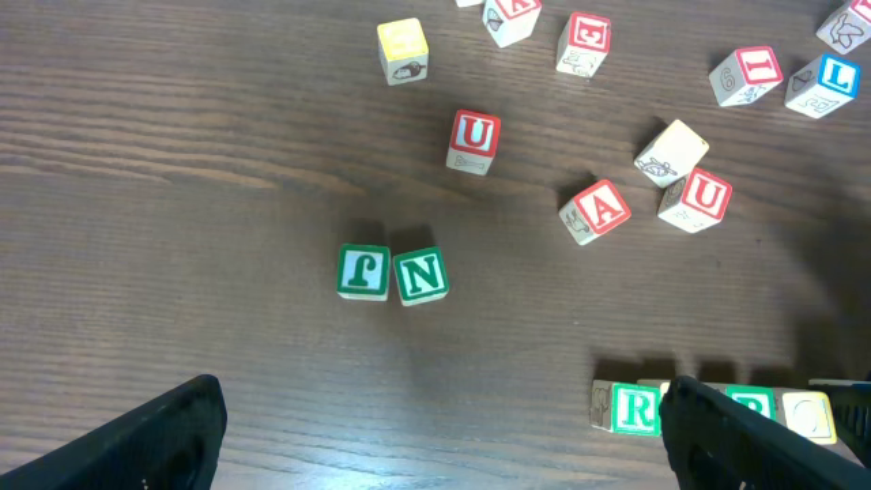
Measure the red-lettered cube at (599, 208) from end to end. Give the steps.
Real size ≈ 3.8 cm
Endpoints: (569, 229), (619, 196)
Apparent size = √((619 − 569)² + (229 − 196)²) = 60 px
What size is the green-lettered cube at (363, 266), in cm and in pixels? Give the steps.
Real size ≈ 3.2 cm
Endpoints: (362, 298), (365, 245)
Apparent size = √((365 − 362)² + (298 − 245)²) = 53 px
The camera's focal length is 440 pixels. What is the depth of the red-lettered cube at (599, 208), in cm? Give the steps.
Depth = focal length × real size ÷ apparent size = 440 × 3.8 ÷ 60 = 27.9 cm
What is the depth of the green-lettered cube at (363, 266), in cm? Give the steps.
Depth = focal length × real size ÷ apparent size = 440 × 3.2 ÷ 53 = 26.6 cm
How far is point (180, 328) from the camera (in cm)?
28.0
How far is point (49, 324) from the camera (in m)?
0.274
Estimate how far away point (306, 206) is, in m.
0.303
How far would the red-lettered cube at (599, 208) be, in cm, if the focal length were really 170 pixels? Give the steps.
Depth = focal length × real size ÷ apparent size = 170 × 3.8 ÷ 60 = 10.8 cm
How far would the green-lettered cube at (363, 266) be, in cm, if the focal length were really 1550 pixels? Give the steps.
Depth = focal length × real size ÷ apparent size = 1550 × 3.2 ÷ 53 = 93.6 cm
